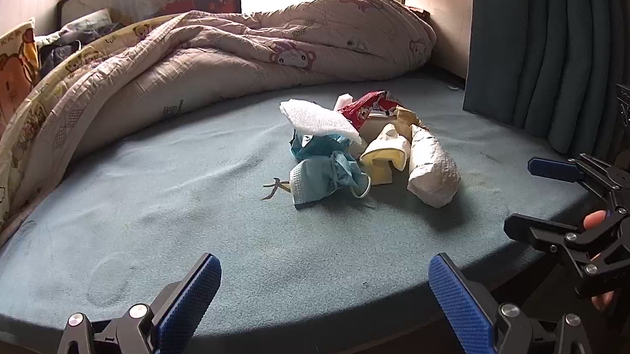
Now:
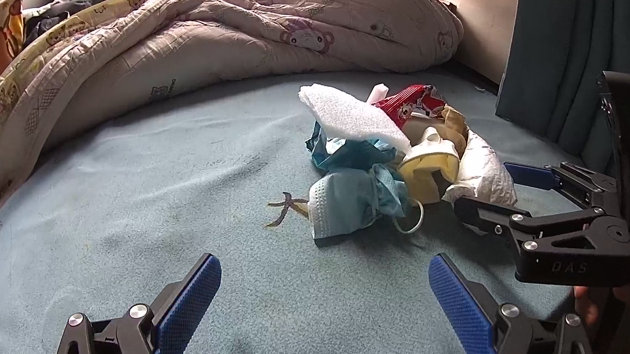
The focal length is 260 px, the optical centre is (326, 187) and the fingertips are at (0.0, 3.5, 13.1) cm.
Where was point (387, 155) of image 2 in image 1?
[343, 145]
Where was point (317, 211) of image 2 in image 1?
[294, 185]
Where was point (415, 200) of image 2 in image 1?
[366, 175]
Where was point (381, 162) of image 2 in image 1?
[340, 150]
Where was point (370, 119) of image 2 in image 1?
[329, 121]
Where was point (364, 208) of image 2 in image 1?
[328, 182]
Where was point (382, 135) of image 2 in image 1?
[338, 131]
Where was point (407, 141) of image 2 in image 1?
[357, 134]
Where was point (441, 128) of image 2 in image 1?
[396, 124]
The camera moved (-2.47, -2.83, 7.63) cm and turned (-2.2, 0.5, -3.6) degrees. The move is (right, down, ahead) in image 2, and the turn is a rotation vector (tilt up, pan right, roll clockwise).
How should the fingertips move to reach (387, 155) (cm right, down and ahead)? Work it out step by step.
Same point in image 1: (343, 145)
Lens distortion: small
With the camera's turn undone = (343, 145) rotated by (2.2, -0.5, 3.6) degrees = (344, 136)
Parallax in x = 344 − 387 = -43 px
Pixels from centre = 344 − 326 = 18 px
Depth = (focal length × move right − pixels from centre × move ahead) ÷ parallax = (260 × (-2.47) − 18 × 7.63) ÷ (-43) = (-642.2 − 137.34) ÷ (-43) = -779.54 ÷ (-43) = 18.1 cm
Right of the camera = (x − centre x) × depth ÷ focal length = (387 − 326) × 18.1 ÷ 260 = 4.2 cm
Down from the camera = (y − centre y) × depth ÷ focal length = (155 − 187) × 18.1 ÷ 260 = -2.2 cm
From the fingertips = (right, down, depth) − fingertips = (4.2, -2.2, 18.1) − (0.0, 3.5, 13.1) = (4.2, -5.7, 5.0) cm
If I closed now, would that point be between the fingertips? no
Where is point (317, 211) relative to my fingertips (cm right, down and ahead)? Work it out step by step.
Same point in image 1: (294, 185)
Lens distortion: small
With the camera's turn undone = (294, 185) rotated by (2.2, -0.5, 3.6) degrees = (292, 173)
Parallax in y = 173 − 211 = -38 px
Pixels from centre = 173 − 187 = -14 px
Depth = (focal length × move down − pixels from centre × move ahead) ÷ parallax = (260 × (-2.83) − (-14) × 7.63) ÷ (-38) = (-735.8 − (-106.82)) ÷ (-38) = -628.98 ÷ (-38) = 16.6 cm
Right of the camera = (x − centre x) × depth ÷ focal length = (317 − 326) × 16.6 ÷ 260 = -0.6 cm
Down from the camera = (y − centre y) × depth ÷ focal length = (211 − 187) × 16.6 ÷ 260 = 1.5 cm
From the fingertips = (right, down, depth) − fingertips = (-0.6, 1.5, 16.6) − (0.0, 3.5, 13.1) = (-0.6, -2.0, 3.5) cm
If I closed now, would that point be between the fingertips? no
